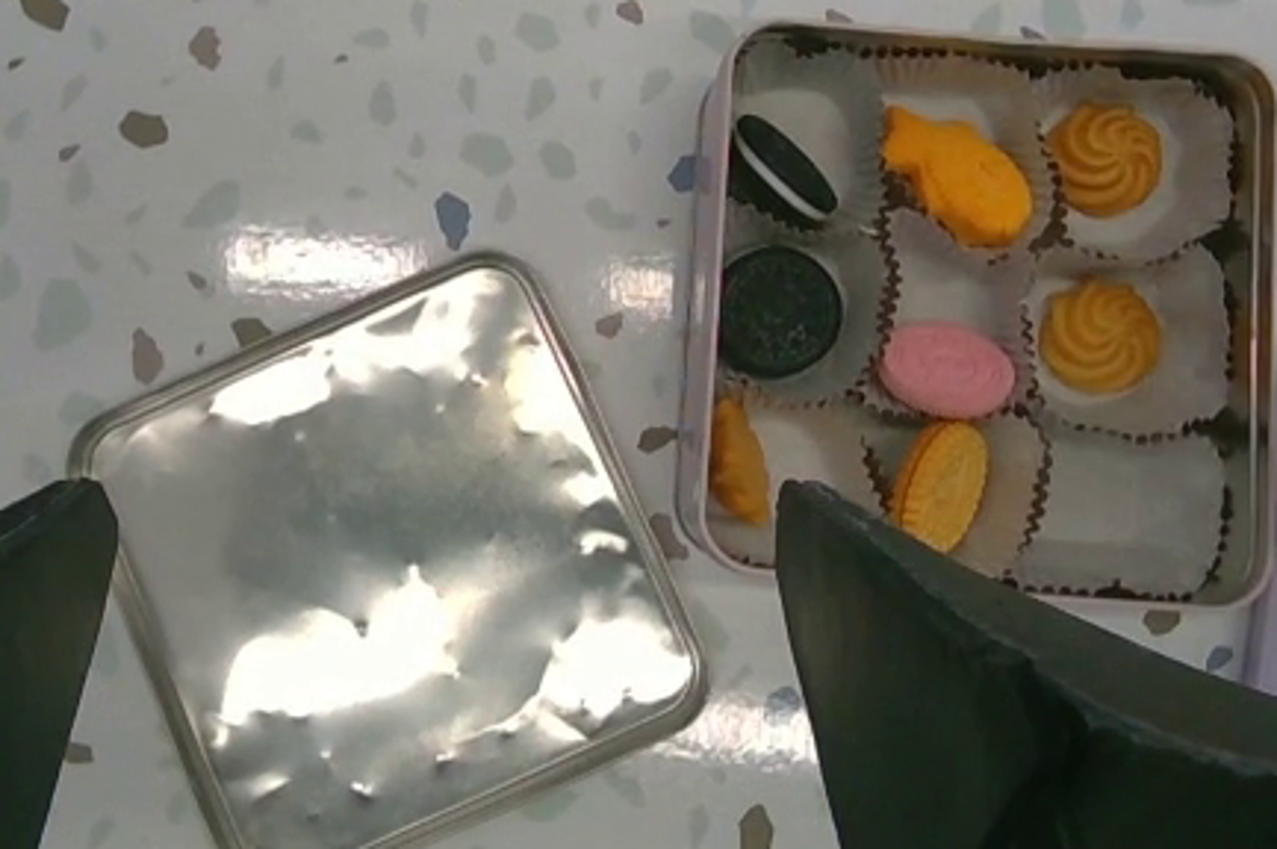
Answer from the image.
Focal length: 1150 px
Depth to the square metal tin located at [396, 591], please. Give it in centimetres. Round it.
It's 42 cm away.
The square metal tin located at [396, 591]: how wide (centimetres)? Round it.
Close to 18 cm.
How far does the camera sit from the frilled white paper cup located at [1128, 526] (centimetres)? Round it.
Estimated at 40 cm.
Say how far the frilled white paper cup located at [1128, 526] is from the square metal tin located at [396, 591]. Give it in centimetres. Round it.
My estimate is 26 cm.
